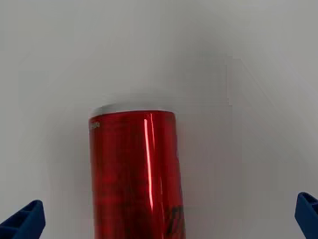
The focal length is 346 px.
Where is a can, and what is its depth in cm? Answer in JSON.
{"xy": [138, 204], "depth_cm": 17.9}
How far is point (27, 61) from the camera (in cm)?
26.3
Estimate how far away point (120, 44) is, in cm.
25.0
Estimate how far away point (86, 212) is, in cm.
23.6
